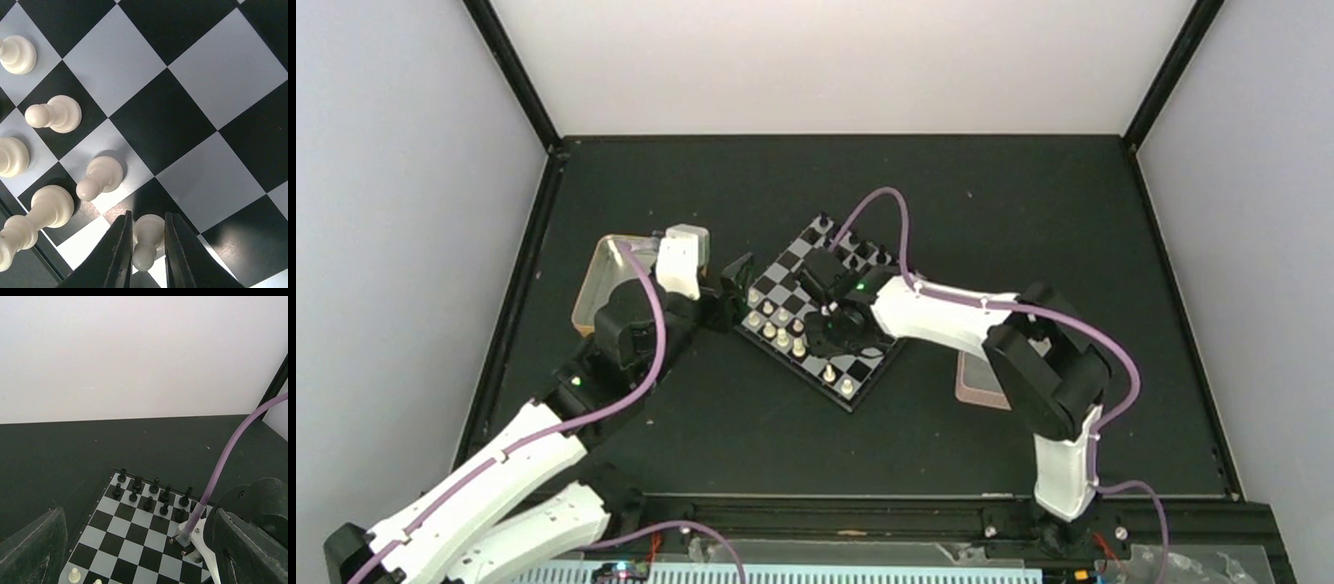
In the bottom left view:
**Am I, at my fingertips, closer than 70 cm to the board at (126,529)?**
Yep

